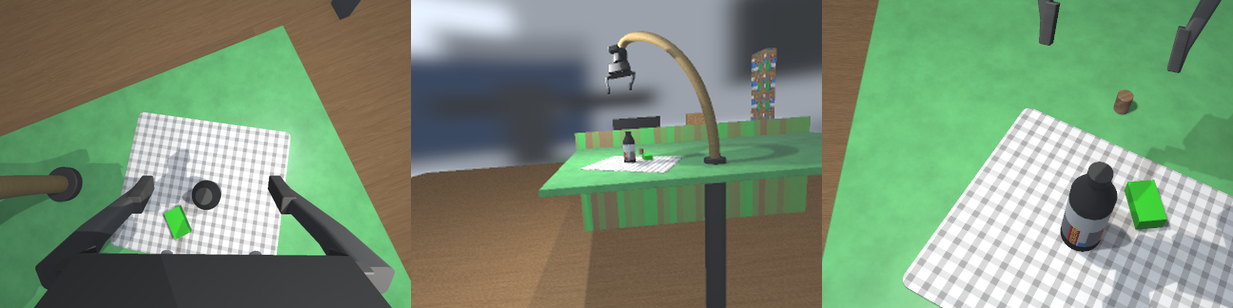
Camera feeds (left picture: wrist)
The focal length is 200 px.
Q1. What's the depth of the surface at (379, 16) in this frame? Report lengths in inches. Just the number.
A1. 50.3

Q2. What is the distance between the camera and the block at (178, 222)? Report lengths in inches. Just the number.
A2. 18.9

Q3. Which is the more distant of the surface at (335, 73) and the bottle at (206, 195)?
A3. surface at (335, 73)

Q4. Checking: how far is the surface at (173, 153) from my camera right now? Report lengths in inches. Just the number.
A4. 21.0

